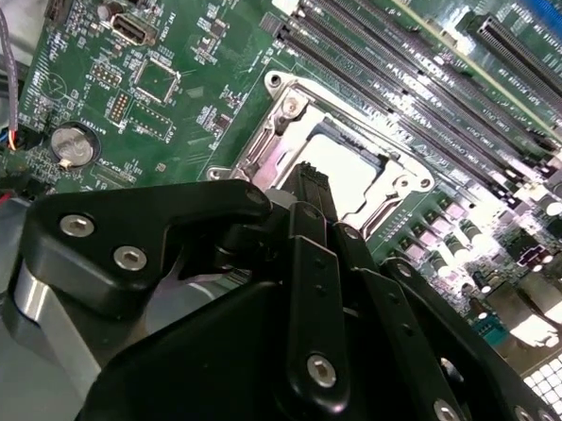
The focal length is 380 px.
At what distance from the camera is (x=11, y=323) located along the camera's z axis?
0.08m

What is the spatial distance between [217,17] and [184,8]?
0.01 meters

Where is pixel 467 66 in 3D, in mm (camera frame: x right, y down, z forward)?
(83, -65, 168)

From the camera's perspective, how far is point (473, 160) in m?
0.19

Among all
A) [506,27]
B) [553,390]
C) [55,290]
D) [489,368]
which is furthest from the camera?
[553,390]

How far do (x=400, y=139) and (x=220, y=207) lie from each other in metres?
0.12

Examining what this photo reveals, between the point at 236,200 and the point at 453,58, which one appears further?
the point at 453,58

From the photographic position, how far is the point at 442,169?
0.19 meters

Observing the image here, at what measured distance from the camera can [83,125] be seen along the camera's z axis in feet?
0.59

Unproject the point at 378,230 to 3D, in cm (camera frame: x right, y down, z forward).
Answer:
(5.4, 1.1, 21.1)

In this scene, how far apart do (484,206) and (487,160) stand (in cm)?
2.8

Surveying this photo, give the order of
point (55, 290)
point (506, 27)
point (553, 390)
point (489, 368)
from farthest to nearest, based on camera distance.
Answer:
point (553, 390), point (506, 27), point (489, 368), point (55, 290)

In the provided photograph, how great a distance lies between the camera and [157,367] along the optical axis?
6.0 cm

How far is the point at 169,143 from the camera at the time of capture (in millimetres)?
184

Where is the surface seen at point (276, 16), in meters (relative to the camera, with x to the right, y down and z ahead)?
(-0.002, -0.075, 0.145)

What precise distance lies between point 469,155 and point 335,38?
0.295 ft

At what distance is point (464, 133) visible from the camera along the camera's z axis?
7.20 inches

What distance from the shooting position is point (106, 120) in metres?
0.18

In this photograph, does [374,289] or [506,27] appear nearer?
[374,289]

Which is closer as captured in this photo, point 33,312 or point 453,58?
point 33,312

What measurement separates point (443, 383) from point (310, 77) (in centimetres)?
13.6

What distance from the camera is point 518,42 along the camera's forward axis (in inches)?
6.20

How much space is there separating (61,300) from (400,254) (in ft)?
0.60
